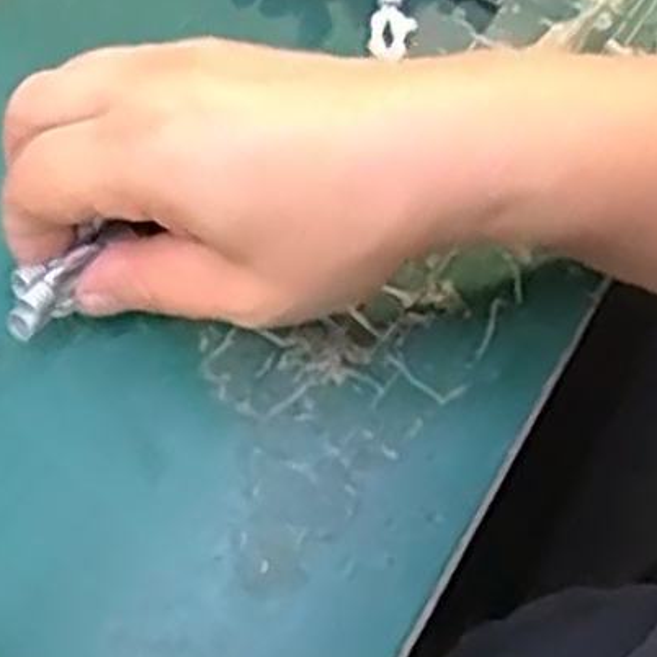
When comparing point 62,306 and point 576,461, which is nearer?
point 62,306

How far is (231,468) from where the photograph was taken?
32.1 centimetres

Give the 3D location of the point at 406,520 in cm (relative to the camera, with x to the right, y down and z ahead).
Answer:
(1.9, 4.9, 31.9)

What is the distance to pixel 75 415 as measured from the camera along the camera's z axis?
323 mm

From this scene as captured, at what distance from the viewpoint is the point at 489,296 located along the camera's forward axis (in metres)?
0.34

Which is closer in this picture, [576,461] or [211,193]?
[211,193]

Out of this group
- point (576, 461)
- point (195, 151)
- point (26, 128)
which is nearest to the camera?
point (195, 151)

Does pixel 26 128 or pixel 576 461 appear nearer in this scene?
pixel 26 128

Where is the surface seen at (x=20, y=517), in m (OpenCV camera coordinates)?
(-0.079, 0.048, 0.310)

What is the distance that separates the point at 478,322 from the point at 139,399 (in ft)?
0.31

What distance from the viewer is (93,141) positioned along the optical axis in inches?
10.92

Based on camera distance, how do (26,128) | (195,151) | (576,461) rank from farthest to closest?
(576,461)
(26,128)
(195,151)

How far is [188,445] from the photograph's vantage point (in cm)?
32.3

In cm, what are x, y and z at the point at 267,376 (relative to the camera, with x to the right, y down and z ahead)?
(-1.7, 1.3, 33.1)

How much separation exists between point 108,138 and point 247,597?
11.9cm

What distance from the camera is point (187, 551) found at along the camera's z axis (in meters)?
0.31

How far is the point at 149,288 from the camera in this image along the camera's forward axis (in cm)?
30.6

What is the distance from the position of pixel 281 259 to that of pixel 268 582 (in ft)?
0.28

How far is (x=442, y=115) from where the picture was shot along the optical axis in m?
0.28

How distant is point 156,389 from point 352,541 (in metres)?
0.07

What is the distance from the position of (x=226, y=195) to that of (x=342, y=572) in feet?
0.34

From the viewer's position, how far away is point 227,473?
32.1 cm
